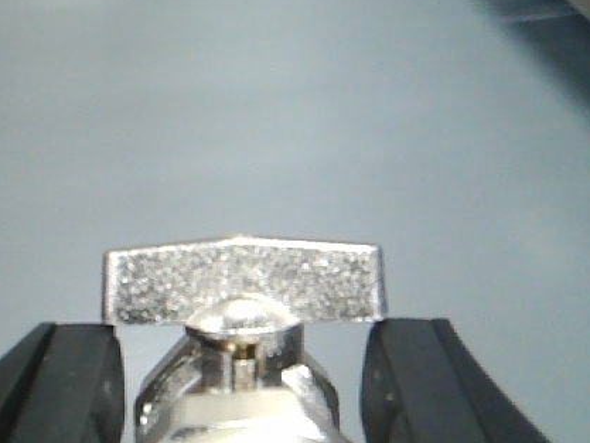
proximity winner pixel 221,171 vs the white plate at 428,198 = No white plate in view.
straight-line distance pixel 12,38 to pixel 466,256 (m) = 1.4
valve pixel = 241,283
